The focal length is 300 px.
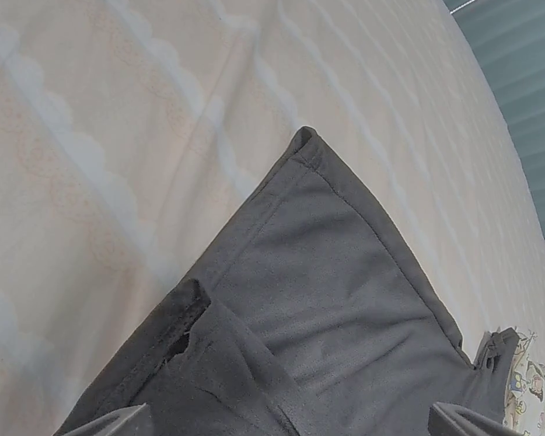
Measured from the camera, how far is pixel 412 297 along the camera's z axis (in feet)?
0.85

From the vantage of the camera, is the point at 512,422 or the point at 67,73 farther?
the point at 512,422

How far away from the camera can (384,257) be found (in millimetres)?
243

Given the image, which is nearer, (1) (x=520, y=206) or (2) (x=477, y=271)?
(2) (x=477, y=271)

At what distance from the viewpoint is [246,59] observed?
0.703ft

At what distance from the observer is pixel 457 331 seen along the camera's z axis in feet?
0.97

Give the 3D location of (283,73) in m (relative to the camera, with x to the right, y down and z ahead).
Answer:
(0.008, -0.117, 0.238)

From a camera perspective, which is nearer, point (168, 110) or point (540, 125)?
point (168, 110)

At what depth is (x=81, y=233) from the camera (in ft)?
0.42

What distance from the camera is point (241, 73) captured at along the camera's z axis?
20.8 centimetres

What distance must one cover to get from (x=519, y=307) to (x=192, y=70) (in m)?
0.78

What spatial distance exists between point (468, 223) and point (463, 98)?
12.83 inches

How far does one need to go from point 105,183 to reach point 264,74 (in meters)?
0.14

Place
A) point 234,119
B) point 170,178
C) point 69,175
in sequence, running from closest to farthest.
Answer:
point 69,175, point 170,178, point 234,119

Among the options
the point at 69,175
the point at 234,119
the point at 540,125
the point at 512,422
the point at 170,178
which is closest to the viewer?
the point at 69,175

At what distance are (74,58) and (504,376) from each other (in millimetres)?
655

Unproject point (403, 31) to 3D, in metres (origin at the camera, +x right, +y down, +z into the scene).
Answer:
(0.212, -0.318, 0.448)

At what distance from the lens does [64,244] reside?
12.3 centimetres

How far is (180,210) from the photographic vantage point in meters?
0.16

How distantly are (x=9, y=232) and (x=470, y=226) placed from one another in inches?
20.52

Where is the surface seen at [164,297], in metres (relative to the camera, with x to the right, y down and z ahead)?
(-0.051, 0.036, 0.135)

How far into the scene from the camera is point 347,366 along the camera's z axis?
0.626ft

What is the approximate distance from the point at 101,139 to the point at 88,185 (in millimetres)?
26
